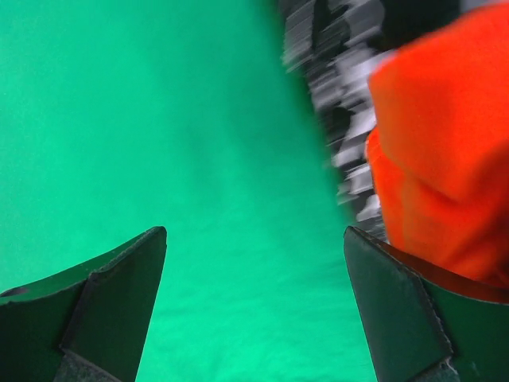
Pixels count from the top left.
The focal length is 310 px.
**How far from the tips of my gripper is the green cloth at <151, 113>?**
Around 10.8 centimetres.

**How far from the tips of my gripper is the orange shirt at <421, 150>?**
Around 8.6 centimetres.

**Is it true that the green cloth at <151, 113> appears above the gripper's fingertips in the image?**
Yes.

